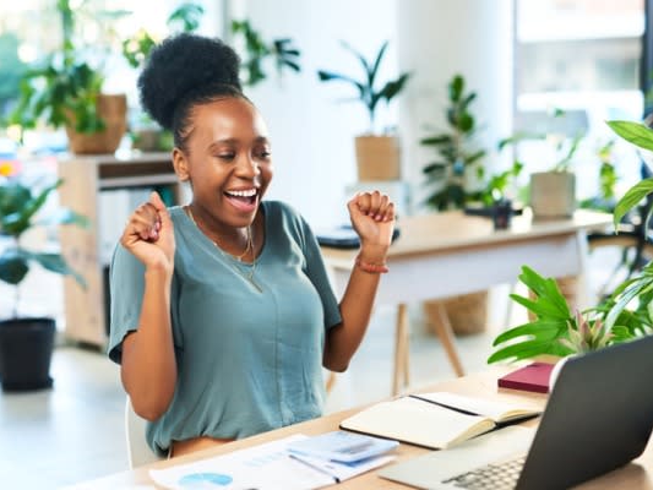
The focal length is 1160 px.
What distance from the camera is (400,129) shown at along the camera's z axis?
6.80m

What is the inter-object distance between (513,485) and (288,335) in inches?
27.0

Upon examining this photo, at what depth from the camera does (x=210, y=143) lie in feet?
7.20

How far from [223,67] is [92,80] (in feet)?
12.4

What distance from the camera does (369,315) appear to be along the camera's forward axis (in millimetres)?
2460

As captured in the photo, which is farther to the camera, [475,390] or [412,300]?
[412,300]

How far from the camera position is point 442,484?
1672 millimetres

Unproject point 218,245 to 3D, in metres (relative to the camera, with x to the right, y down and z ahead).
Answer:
(-0.21, 0.00, 2.28)

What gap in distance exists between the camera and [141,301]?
2062 mm

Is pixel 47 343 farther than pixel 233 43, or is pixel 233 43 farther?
pixel 233 43

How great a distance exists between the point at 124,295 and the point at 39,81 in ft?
14.5

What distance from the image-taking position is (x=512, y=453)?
5.99ft

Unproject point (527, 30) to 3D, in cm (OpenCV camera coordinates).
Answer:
(127, -136, 744)

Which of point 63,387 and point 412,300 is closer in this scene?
point 412,300

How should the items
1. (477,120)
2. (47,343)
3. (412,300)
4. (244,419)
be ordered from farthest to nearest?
(477,120) → (47,343) → (412,300) → (244,419)

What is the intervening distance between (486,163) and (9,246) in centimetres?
266

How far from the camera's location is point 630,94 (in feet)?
23.9

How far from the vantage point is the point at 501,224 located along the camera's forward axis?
447 cm

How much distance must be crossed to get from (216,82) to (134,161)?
3.99m

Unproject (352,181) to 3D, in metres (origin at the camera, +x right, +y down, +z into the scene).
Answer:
(0.16, -0.40, 7.46)

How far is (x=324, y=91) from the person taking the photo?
7.18 m

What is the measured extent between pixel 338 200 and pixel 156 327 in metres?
5.43

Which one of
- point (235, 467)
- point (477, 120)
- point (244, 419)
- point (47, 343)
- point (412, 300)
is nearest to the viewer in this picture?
point (235, 467)
